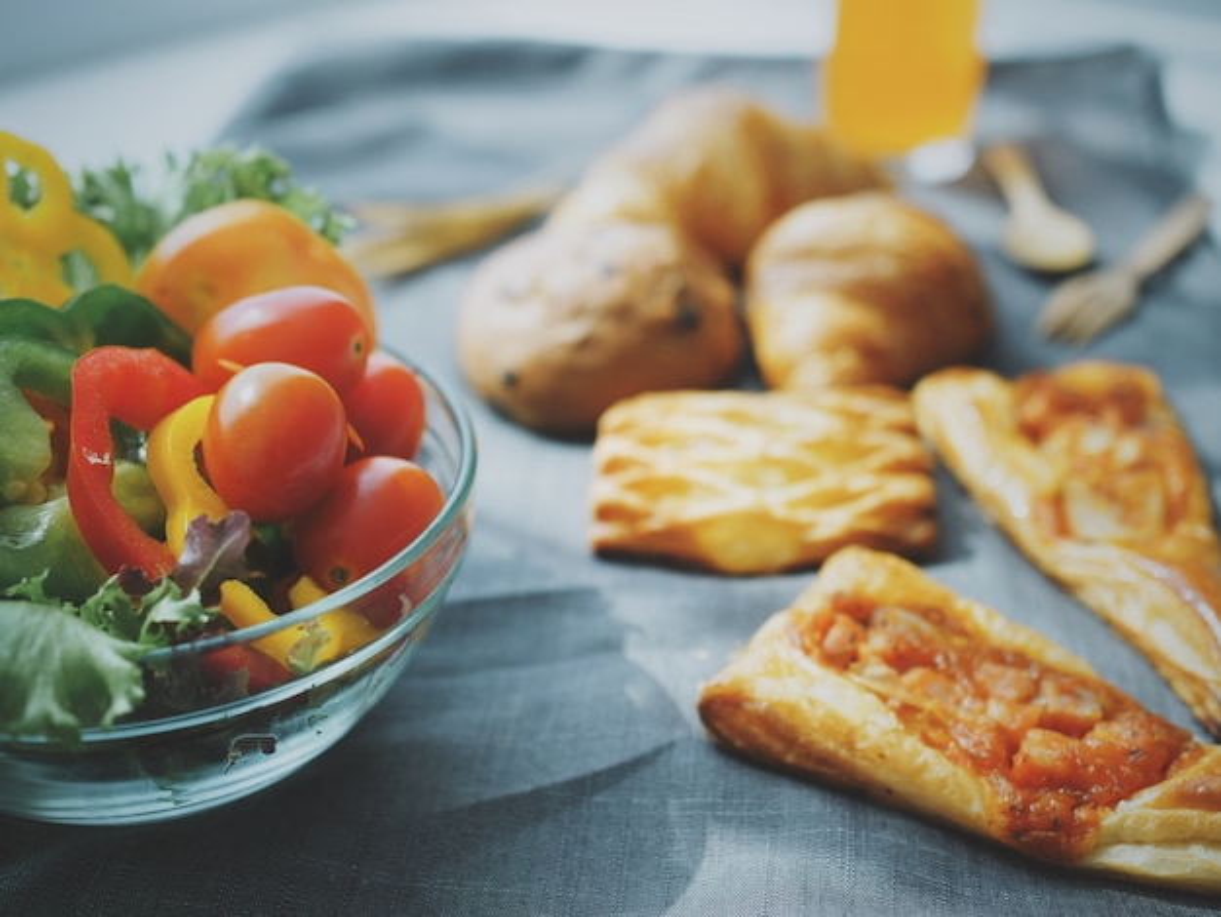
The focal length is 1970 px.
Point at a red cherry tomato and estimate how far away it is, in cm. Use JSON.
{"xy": [285, 336], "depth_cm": 40.5}
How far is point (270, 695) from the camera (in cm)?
37.7
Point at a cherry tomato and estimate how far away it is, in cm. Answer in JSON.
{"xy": [242, 262], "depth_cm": 43.9}
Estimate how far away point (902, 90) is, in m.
0.675
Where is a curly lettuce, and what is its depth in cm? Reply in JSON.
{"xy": [196, 192], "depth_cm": 48.1}
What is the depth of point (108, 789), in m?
0.382
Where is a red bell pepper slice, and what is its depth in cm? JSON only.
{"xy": [94, 445], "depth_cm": 37.9}
